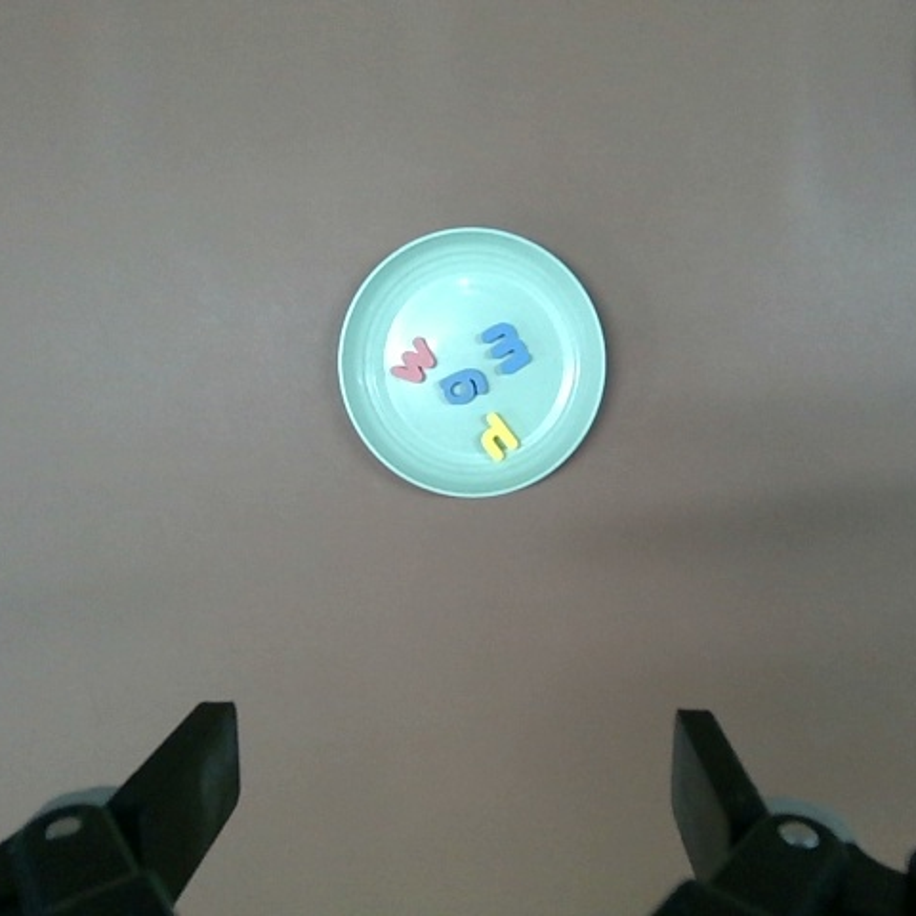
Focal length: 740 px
> After going 76 centimeters forward, am I still short of the blue plate at (470, 357)? Return a boolean.
False
> I'm the arm. In my wrist camera, how far is the blue plate at (470, 357) above or below where I'm pointing?
Up by 11.0 centimeters.
